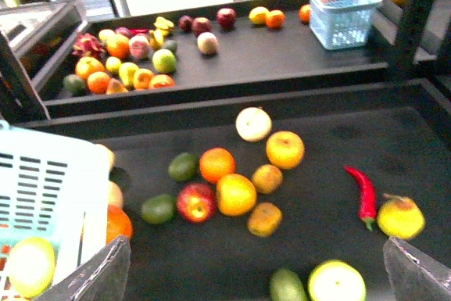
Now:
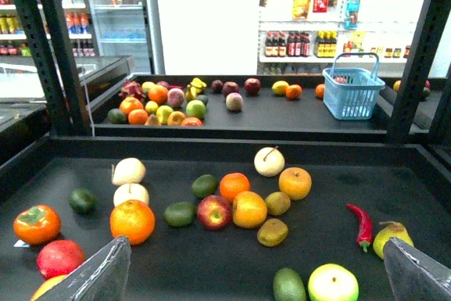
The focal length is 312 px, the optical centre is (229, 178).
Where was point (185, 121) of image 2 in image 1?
[153, 81]
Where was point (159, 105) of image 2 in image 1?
[121, 61]
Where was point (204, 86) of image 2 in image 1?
[171, 26]
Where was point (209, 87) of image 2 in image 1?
[176, 26]
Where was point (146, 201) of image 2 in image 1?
[119, 200]
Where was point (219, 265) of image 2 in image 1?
[209, 267]
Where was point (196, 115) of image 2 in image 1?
[165, 69]
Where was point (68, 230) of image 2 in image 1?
hidden
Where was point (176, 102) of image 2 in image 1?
[141, 53]
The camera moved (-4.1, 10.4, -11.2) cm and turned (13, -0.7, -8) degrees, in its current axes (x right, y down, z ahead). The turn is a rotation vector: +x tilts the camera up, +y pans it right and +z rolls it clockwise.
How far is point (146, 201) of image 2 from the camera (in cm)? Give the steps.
In image 1: (119, 200)
Lens distortion: small
Corrected for the turn = (119, 200) rotated by (-13, 0.7, 8) degrees = (112, 257)
Parallax in y = 257 - 201 = 56 px
Pixels from centre = 257 - 178 = 79 px
Depth = (focal length · move down - pixels from centre · move ahead) / parallax = (312 · 10.4 - 79 · (-11.2)) / 56 = (3244.8 - (-884.8)) / 56 = 4129.6 / 56 = 73.7 cm
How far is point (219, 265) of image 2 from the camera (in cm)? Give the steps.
In image 1: (209, 267)
Lens distortion: small
Corrected for the turn = (209, 267) rotated by (-13, 0.7, 8) degrees = (192, 346)
Parallax in y = 346 - 265 = 81 px
Pixels from centre = 346 - 178 = 168 px
Depth = (focal length · move down - pixels from centre · move ahead) / parallax = (312 · 10.4 - 168 · (-11.2)) / 81 = (3244.8 - (-1881.6)) / 81 = 5126.4 / 81 = 63.3 cm
